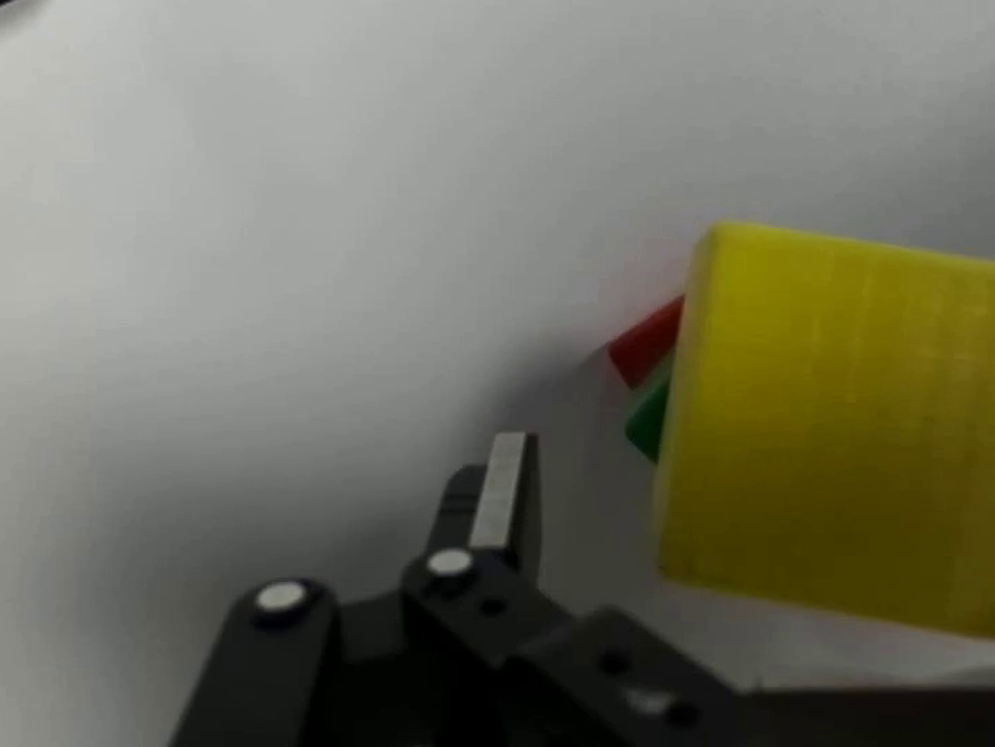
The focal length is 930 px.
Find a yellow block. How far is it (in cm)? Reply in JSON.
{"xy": [868, 430], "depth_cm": 13.9}
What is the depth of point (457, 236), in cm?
27.5
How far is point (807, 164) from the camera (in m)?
0.27
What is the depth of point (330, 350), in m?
0.28
